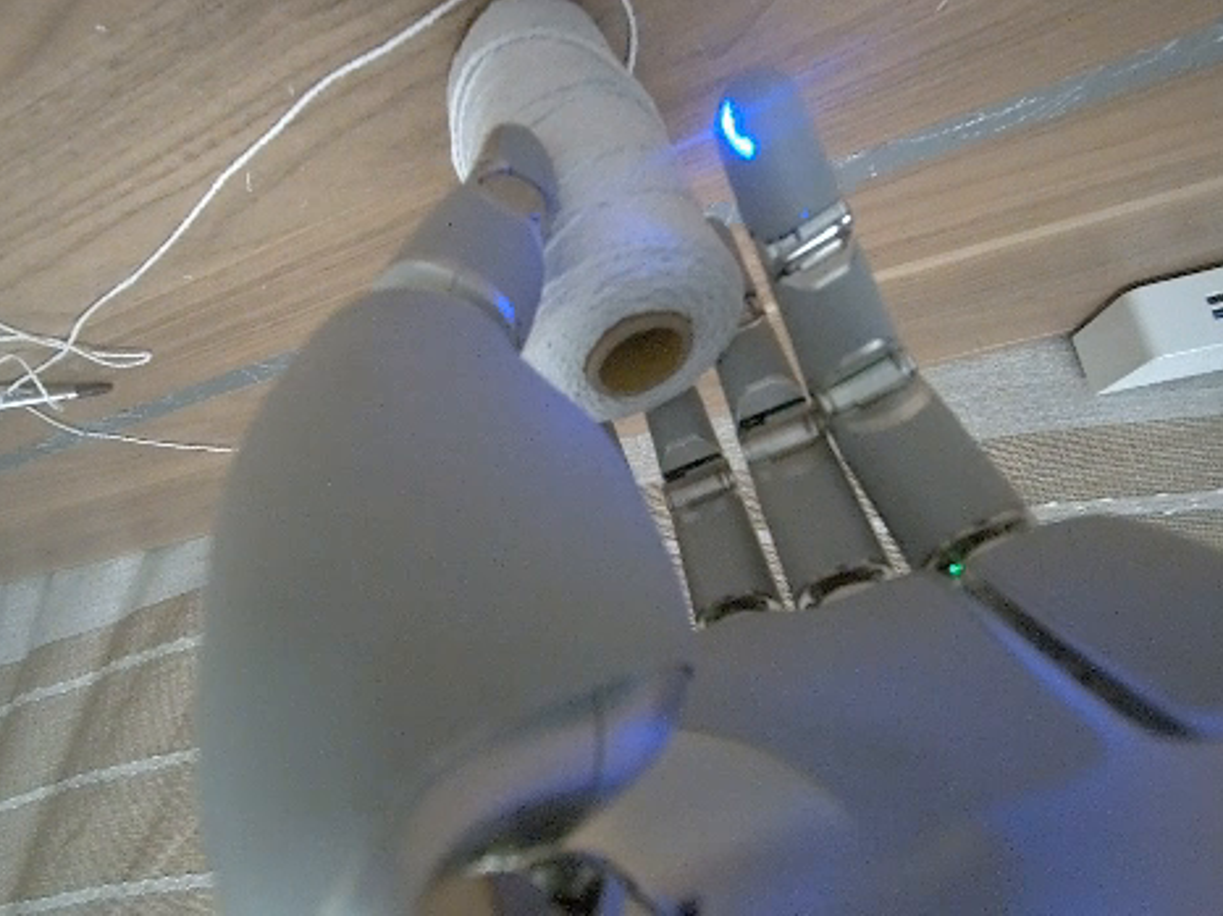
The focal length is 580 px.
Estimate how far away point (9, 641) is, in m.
0.74
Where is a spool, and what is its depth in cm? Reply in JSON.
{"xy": [602, 221], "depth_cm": 11.5}
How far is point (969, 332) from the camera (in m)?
0.38
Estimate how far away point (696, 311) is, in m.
0.12
